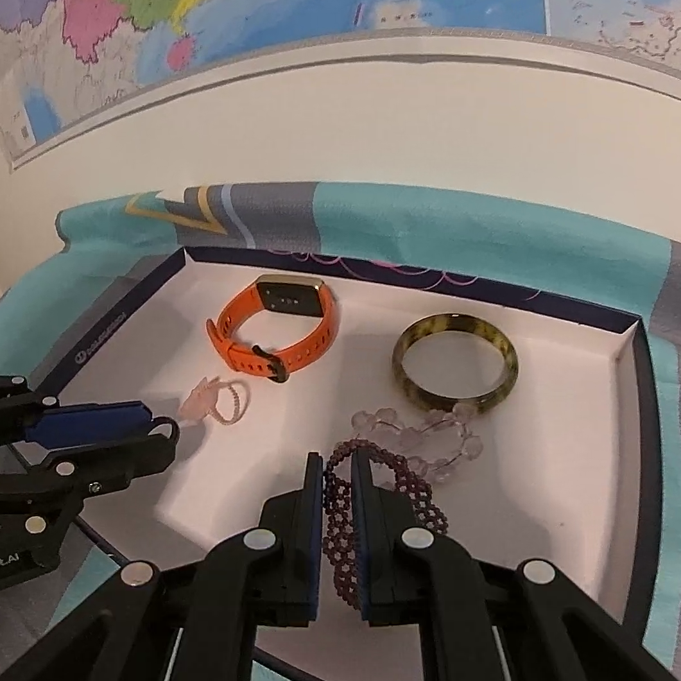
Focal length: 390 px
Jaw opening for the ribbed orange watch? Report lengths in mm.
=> 68 mm
